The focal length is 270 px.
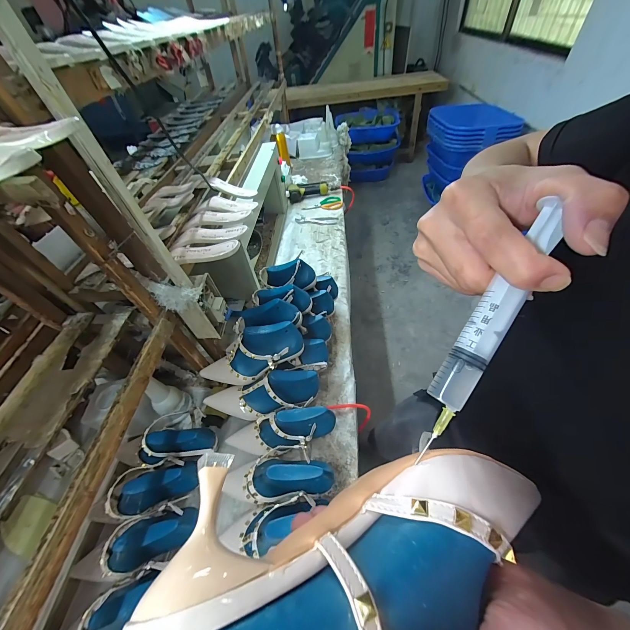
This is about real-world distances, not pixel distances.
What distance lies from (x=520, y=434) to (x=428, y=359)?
3.878ft

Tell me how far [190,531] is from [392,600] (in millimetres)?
499

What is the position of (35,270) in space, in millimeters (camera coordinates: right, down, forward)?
(-515, -82, 503)

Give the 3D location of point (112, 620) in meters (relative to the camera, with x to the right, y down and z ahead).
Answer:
(-0.286, 0.431, 0.385)

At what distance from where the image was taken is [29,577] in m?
0.282

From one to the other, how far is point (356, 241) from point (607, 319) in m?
1.808

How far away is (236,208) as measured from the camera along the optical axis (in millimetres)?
673

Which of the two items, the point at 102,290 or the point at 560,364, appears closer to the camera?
the point at 560,364

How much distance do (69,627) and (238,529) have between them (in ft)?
1.027

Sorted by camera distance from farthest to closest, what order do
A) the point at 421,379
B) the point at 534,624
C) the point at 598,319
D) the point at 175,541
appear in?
the point at 421,379, the point at 175,541, the point at 598,319, the point at 534,624

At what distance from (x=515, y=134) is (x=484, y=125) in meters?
0.270

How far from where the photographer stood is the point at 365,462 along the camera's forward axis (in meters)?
1.126

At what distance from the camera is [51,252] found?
1.739 feet

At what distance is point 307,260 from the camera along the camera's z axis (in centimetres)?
101.9

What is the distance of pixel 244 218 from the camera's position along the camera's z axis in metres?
0.614

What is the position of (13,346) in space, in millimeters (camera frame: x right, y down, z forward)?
(-566, 59, 513)

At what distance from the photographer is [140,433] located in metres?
0.683

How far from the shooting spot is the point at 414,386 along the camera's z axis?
134.6cm

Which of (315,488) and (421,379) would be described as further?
(421,379)

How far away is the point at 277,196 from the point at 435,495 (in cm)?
122.3

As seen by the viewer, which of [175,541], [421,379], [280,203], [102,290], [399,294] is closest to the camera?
[175,541]

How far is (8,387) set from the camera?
0.473m

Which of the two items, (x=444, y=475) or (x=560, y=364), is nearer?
(x=444, y=475)
